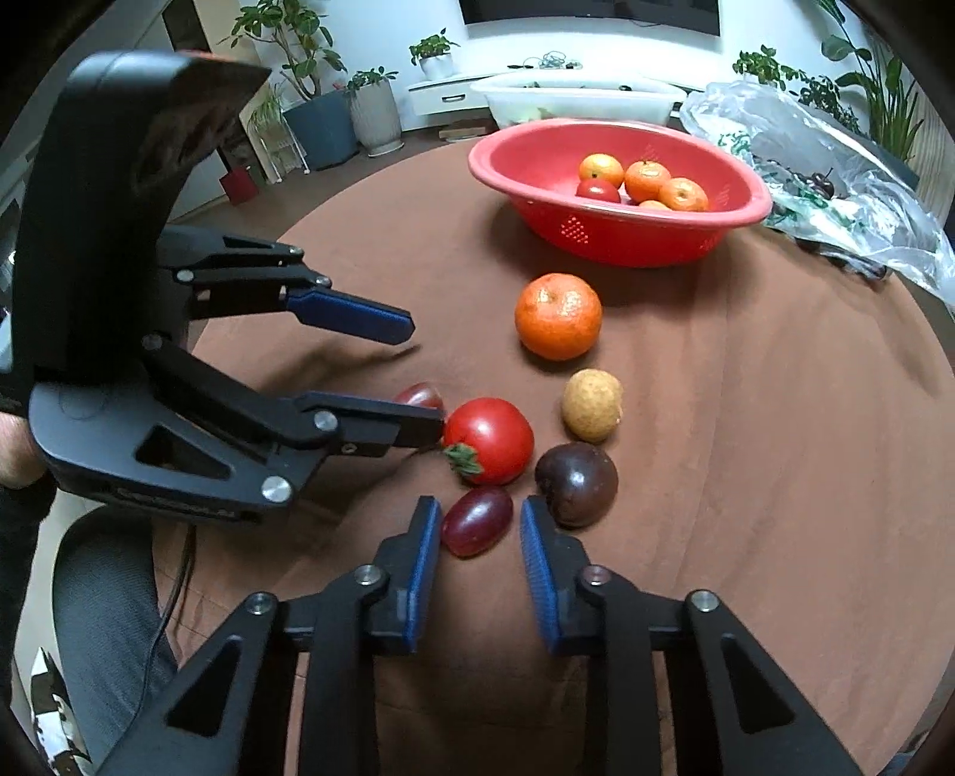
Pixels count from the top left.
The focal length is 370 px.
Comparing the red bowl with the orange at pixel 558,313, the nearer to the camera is the orange.
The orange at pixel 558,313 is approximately 3.7 cm in width.
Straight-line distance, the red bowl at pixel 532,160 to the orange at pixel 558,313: 17.2 cm.
